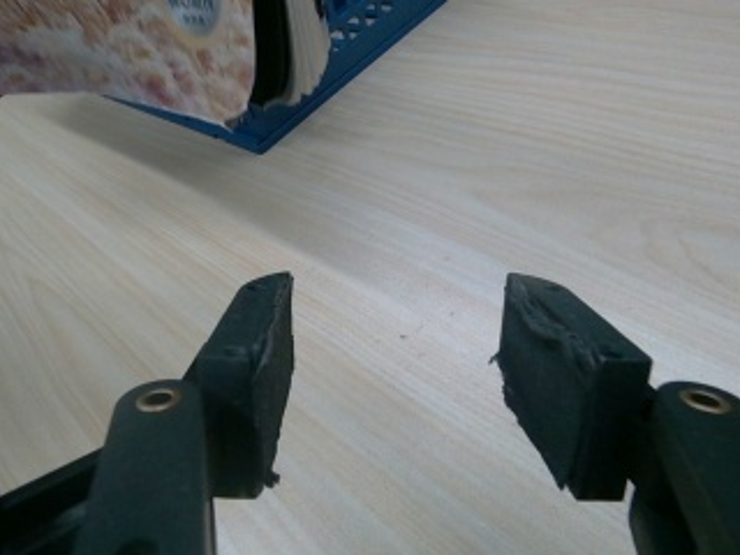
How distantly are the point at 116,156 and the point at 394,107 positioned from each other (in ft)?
0.660

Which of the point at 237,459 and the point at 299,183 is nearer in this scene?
the point at 237,459

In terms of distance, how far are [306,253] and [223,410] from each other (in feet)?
0.600

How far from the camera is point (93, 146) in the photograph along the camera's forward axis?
1.212 feet

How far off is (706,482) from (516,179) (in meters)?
0.213

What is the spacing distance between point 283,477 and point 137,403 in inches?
4.93

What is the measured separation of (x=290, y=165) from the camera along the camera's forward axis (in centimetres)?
30.1

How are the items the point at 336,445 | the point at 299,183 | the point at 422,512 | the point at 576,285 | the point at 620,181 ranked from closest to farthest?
the point at 422,512 → the point at 336,445 → the point at 576,285 → the point at 620,181 → the point at 299,183

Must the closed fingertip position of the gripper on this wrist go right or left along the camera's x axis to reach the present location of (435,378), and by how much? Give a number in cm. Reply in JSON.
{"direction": "right", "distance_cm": 2.0}

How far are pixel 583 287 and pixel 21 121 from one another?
47.2 centimetres

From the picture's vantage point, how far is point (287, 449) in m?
0.185

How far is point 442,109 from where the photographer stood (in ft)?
1.001

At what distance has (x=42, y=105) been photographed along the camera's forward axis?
0.440m

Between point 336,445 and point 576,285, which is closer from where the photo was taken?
point 336,445

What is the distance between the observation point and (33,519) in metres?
0.059

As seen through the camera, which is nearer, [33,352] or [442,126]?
[33,352]

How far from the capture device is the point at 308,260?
246 millimetres

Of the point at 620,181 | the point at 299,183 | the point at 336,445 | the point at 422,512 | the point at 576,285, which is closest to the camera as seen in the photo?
the point at 422,512

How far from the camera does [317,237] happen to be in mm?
255

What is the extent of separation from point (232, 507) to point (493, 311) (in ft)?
0.404

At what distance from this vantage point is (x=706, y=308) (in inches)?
7.37

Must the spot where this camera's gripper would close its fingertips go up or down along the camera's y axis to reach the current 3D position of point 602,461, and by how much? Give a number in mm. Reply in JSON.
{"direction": "down", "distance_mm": 20}

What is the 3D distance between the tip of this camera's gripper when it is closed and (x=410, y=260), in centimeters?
12.1

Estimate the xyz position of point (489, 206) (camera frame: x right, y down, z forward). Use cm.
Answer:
(5.7, -3.4, 24.4)

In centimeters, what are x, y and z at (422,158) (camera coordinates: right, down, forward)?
(2.8, -6.6, 27.9)

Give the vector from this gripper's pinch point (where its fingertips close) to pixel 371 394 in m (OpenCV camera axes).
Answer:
(-0.005, 0.038, 0.080)

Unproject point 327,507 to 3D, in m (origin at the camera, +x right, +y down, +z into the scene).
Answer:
(-0.015, 0.078, 0.169)
